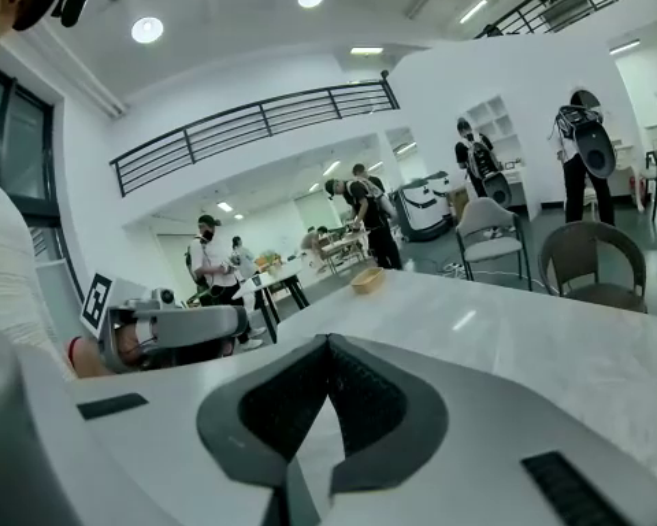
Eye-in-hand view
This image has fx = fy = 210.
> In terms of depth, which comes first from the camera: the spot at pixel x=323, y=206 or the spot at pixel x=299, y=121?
The spot at pixel x=299, y=121
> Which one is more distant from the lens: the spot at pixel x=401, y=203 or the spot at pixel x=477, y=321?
The spot at pixel x=401, y=203
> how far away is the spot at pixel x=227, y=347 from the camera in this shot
0.20 m
